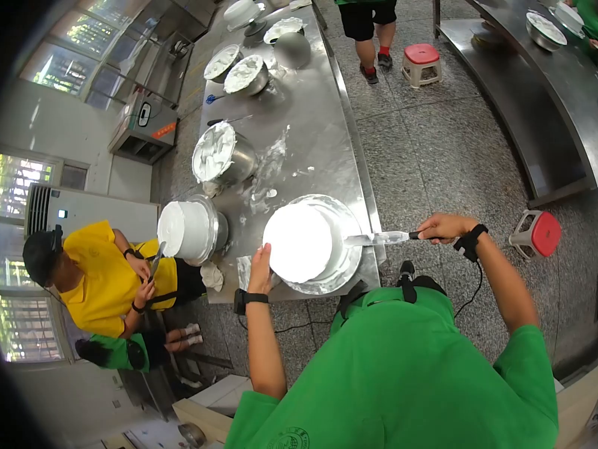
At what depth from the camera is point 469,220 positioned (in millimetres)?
400

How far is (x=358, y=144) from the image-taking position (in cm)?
127.8

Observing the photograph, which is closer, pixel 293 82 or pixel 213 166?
pixel 213 166

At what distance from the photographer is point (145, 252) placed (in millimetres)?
891

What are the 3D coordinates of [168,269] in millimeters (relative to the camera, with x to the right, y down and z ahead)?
(-639, 212, 966)

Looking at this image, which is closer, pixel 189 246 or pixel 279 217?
pixel 279 217

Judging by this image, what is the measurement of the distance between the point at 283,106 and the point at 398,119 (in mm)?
915

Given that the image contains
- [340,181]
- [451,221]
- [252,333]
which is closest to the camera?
[451,221]

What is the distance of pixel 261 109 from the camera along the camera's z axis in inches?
36.98

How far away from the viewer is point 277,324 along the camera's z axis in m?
1.61

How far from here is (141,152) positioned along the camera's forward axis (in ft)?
7.18

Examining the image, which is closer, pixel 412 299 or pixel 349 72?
pixel 412 299

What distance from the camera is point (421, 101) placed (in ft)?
4.21

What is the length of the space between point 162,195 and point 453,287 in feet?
9.21

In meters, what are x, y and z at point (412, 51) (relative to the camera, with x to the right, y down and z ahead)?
(0.722, -1.195, 1.083)

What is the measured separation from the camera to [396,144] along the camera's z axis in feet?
4.48

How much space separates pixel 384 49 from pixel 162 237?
171.6 cm

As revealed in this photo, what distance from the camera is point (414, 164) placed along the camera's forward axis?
4.271ft

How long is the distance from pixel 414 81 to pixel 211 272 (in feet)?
5.60

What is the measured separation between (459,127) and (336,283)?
136.1cm

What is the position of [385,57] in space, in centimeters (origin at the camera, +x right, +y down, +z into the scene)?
(57.3, -120.4, 123.7)

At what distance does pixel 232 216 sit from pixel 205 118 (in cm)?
62.1

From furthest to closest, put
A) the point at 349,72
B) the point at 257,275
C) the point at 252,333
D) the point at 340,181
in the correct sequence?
the point at 349,72, the point at 340,181, the point at 257,275, the point at 252,333
